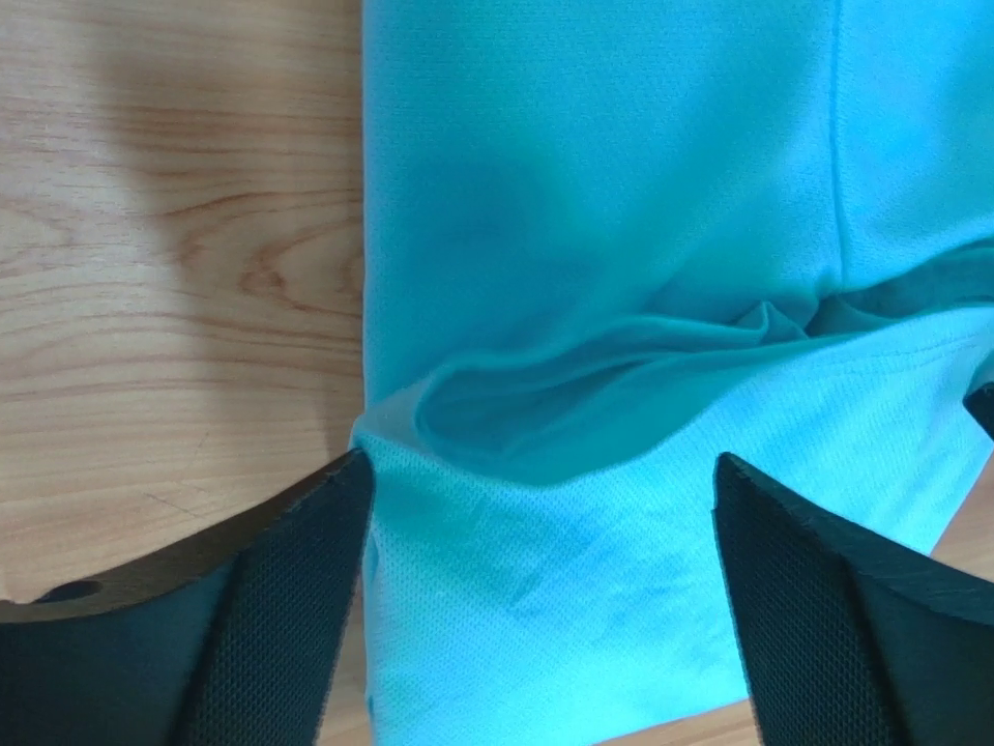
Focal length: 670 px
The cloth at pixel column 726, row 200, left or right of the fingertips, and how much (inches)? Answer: Right 1.7 inches
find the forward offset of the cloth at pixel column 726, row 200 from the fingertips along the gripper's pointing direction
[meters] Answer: 0.051 meters
